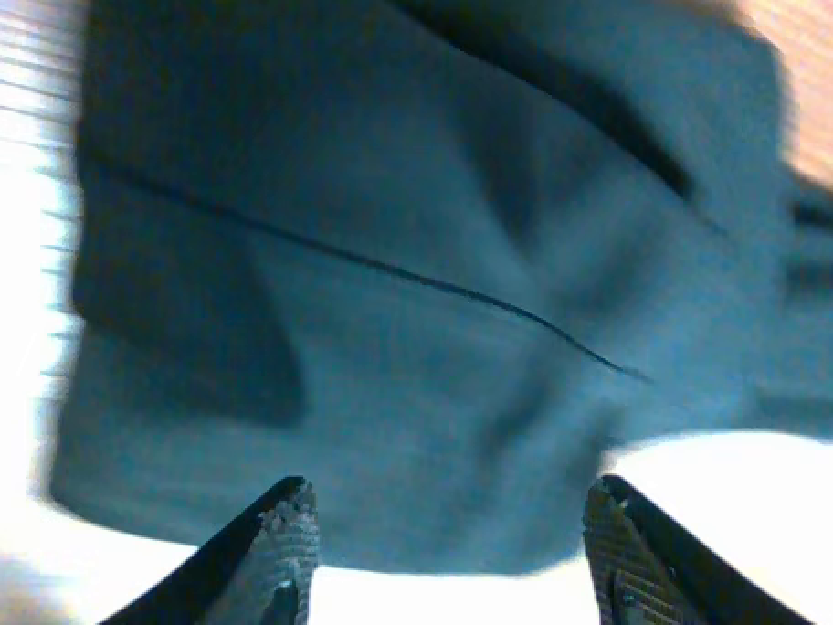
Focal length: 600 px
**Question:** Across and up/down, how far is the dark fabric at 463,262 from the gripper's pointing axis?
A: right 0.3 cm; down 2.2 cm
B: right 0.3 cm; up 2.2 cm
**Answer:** B

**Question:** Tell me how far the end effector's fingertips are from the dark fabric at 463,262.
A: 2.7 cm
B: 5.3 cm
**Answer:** B

